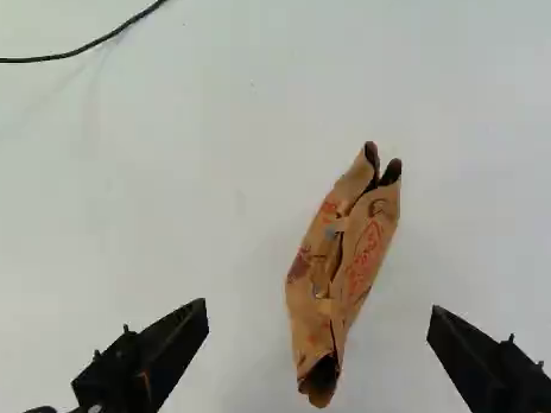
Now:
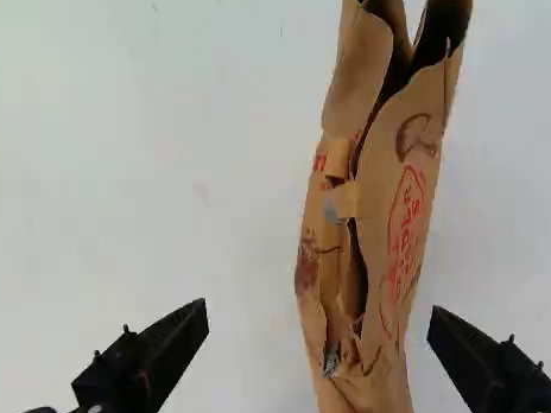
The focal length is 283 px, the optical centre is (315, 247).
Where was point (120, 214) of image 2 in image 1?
[180, 199]
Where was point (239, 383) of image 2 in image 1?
[220, 344]
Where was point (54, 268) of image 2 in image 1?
[114, 221]
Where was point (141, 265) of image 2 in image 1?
[181, 238]
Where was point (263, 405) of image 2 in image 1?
[233, 366]
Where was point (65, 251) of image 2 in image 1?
[129, 212]
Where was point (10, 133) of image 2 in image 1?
[122, 123]
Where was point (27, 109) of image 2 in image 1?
[142, 113]
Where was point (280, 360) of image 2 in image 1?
[257, 333]
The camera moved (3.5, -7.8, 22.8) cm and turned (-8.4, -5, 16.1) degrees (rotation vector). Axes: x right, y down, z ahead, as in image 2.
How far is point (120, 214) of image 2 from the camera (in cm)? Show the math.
In image 1: (180, 199)
Lens distortion: small
Corrected for the turn = (180, 199) rotated by (8.4, 5, -16.1) degrees = (192, 194)
Parallax in x = 192 - 120 = 72 px
Pixels from centre = 192 - 315 = -123 px
Depth = (focal length * move right - pixels from centre * move ahead) / parallax = (283 * 3.5 - (-123) * 22.8) / 72 = (990.5 - (-2804.4)) / 72 = 3794.9 / 72 = 52.7 cm
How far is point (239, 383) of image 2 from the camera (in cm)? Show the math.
In image 1: (220, 344)
Lens distortion: small
Corrected for the turn = (220, 344) rotated by (8.4, 5, -16.1) degrees = (273, 316)
Parallax in y = 316 - 383 = -67 px
Pixels from centre = 316 - 247 = 69 px
Depth = (focal length * move down - pixels from centre * move ahead) / parallax = (283 * (-7.8) - 69 * 22.8) / (-67) = (-2207.4 - 1573.2) / (-67) = -3780.6 / (-67) = 56.4 cm
